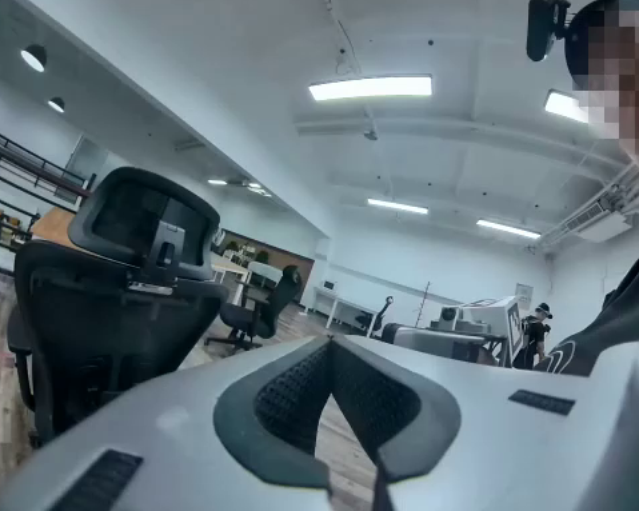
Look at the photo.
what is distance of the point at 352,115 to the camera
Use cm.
roughly 270.3 cm

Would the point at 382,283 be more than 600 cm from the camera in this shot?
no

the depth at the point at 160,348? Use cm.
roughly 48.6 cm

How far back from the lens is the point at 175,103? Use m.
roughly 1.604 m

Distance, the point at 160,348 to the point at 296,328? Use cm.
roughly 333.9 cm

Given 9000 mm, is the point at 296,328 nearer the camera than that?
yes

